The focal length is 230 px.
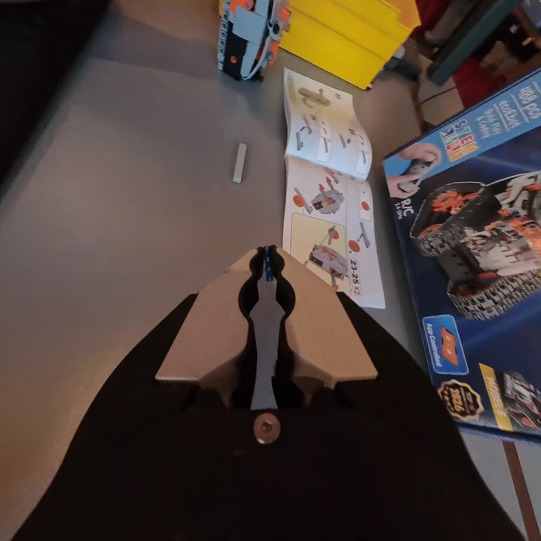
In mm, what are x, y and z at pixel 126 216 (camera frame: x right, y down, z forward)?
(-126, -47, 199)

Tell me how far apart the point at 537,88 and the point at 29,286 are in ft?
1.513

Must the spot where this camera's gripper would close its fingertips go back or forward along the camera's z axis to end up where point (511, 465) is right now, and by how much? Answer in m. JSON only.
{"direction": "forward", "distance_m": 0.092}

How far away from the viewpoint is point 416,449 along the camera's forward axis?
0.047 meters

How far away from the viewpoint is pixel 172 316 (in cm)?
8.5

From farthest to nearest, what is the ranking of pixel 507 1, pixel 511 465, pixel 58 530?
1. pixel 507 1
2. pixel 511 465
3. pixel 58 530

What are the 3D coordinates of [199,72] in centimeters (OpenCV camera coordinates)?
(-8.9, -25.1, 28.8)

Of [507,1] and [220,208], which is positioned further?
[507,1]

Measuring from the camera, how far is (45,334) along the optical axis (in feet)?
0.505

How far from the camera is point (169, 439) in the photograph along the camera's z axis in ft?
0.159

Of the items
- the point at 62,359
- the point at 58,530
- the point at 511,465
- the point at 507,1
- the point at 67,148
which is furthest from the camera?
the point at 507,1

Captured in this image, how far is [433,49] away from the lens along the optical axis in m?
2.702

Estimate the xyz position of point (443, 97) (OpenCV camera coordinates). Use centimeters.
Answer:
(39.7, -39.7, 52.2)

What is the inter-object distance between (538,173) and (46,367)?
0.412m

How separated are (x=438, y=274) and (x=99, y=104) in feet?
1.257

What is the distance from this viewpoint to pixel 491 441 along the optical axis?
0.810 feet

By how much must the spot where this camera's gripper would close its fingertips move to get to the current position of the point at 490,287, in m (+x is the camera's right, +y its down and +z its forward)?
(0.198, 0.028, 0.049)

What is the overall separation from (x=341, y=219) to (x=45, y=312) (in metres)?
0.286

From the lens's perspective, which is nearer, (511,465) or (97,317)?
(97,317)

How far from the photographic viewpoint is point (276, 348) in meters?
0.203

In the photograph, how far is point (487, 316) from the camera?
200mm

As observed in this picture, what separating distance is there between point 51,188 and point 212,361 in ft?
0.726

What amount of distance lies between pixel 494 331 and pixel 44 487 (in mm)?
336

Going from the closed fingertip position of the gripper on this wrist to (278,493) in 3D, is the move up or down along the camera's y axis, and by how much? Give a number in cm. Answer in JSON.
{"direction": "down", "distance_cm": 5.4}

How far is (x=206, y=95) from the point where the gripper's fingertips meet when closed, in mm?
249

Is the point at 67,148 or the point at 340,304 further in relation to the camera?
the point at 67,148

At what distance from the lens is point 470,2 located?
2262mm
